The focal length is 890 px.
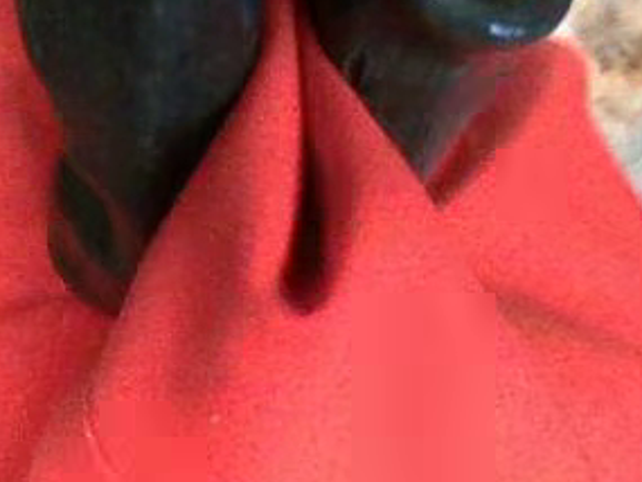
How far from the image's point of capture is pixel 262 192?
0.062m

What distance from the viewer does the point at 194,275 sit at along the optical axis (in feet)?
0.210

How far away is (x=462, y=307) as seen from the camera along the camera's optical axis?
7.2 centimetres

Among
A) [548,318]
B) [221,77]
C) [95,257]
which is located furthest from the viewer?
[548,318]

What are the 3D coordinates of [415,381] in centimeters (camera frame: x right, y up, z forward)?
(0.7, -1.1, 7.0)

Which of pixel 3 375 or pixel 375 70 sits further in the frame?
pixel 3 375

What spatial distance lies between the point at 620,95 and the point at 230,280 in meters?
0.881

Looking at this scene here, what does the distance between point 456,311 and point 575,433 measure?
1.13 inches

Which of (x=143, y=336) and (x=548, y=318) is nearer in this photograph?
(x=143, y=336)

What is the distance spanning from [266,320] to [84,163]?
19mm

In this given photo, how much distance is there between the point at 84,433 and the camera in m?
0.070

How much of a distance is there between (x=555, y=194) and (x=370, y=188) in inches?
2.41

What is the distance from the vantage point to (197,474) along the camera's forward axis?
64 millimetres

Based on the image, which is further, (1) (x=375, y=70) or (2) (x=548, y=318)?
(2) (x=548, y=318)

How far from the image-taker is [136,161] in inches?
2.53

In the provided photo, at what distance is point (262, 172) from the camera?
0.204 ft

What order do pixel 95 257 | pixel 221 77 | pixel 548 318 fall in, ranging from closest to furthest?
pixel 221 77 → pixel 95 257 → pixel 548 318

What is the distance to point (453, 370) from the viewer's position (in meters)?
0.072

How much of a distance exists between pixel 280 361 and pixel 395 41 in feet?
0.078

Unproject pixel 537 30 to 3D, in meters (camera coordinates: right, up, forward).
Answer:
(0.015, 0.015, 0.066)

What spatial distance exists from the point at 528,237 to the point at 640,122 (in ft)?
2.808

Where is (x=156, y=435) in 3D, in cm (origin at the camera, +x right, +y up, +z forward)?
(-1.2, -1.5, 6.5)

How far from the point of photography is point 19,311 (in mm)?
93
